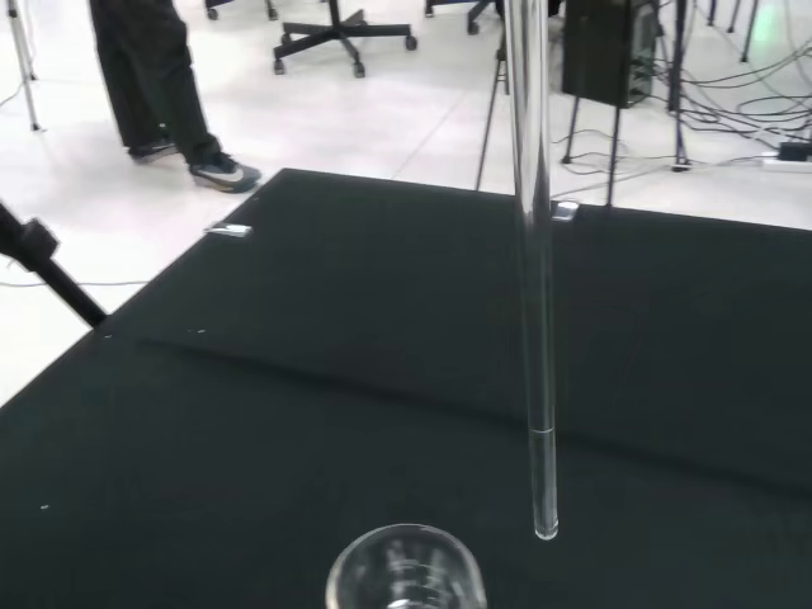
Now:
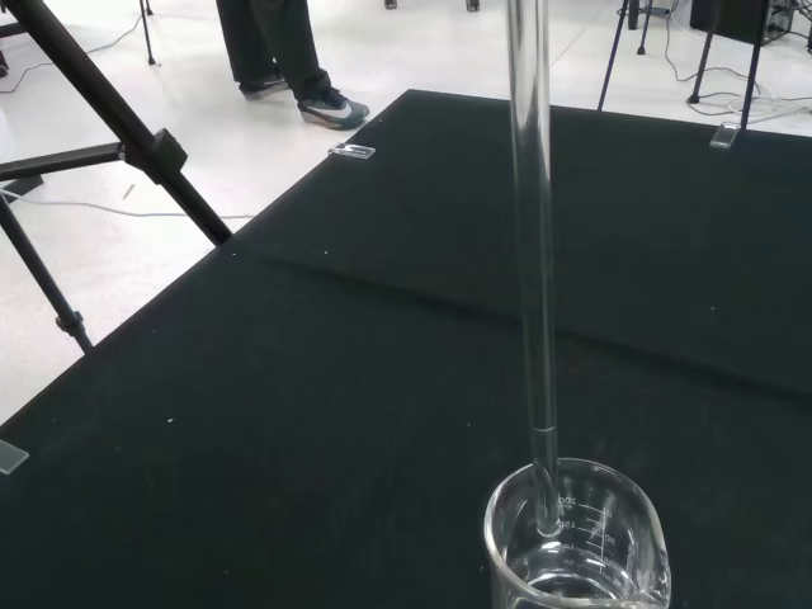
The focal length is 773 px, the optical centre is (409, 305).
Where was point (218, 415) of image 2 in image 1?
[89, 501]
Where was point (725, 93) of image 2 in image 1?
[594, 153]
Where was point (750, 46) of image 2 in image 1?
[613, 110]
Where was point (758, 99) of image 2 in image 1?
[624, 158]
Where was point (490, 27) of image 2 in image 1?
[377, 94]
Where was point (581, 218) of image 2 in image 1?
[440, 290]
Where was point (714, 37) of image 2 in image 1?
[583, 101]
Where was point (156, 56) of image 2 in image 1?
[41, 122]
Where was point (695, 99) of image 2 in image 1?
[568, 160]
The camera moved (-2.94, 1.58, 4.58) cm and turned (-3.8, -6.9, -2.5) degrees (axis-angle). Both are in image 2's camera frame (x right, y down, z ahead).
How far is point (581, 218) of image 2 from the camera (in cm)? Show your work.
Same point in image 1: (440, 290)
Lens distortion: small
With the camera's turn undone = (440, 290) rotated by (3.8, 6.9, 2.5) degrees = (536, 241)
Parallax in x = 536 - 581 = -45 px
Pixels from centre = 536 - 409 = 127 px
Depth = (focal length · move right - pixels from centre · move ahead) / parallax = (773 · (-2.94) - 127 · 4.58) / (-45) = (-2272.62 - 581.66) / (-45) = -2854.28 / (-45) = 63.4 cm
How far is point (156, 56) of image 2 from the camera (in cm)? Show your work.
Same point in image 1: (41, 122)
Lens distortion: small
With the camera's turn undone = (41, 122) rotated by (3.8, 6.9, 2.5) degrees = (153, 63)
Parallax in y = 63 - 56 = 7 px, too small to triangulate
Depth by eye ≈ 306.4 cm
